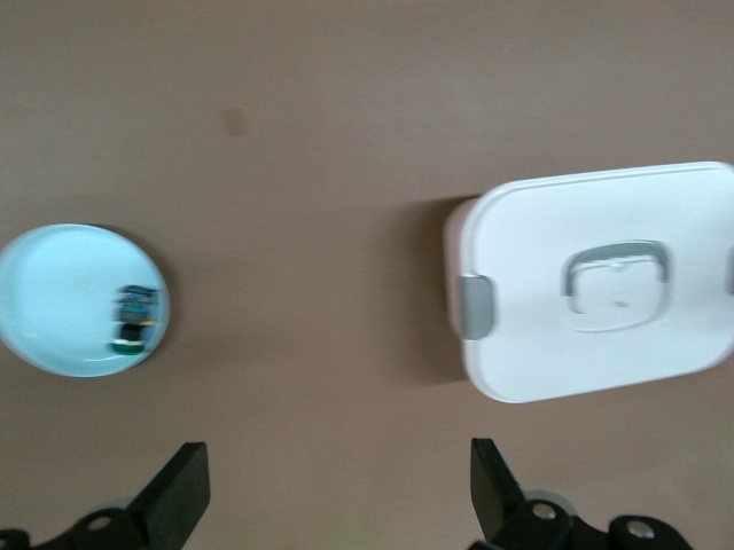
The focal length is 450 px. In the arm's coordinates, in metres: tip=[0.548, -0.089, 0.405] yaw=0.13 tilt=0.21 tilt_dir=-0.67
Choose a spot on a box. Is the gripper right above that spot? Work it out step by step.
Box: at (596, 281)
Going straight down, the gripper lands at: (315, 254)
Error right in the picture ≈ 0.284 m
Error up in the picture ≈ -0.014 m
Picture right, in the arm's axes = (cos(yaw), sin(yaw)) = (cos(0.13), sin(0.13)) = (0.992, 0.130)
Picture up, in the arm's axes = (-sin(yaw), cos(yaw)) = (-0.130, 0.992)
Move = error right * picture right + error up * picture up = 0.284 * (0.992, 0.130) + (-0.014) * (-0.130, 0.992) = (0.284, 0.023) m
Target = tip + move = (0.548, -0.089) + (0.284, 0.023) = (0.832, -0.066) m
Length of the move = sqrt(0.284^2 + 0.023^2) = 0.285 m
Lined up (within 0.02 m)? 0.285 >= 0.02, so no
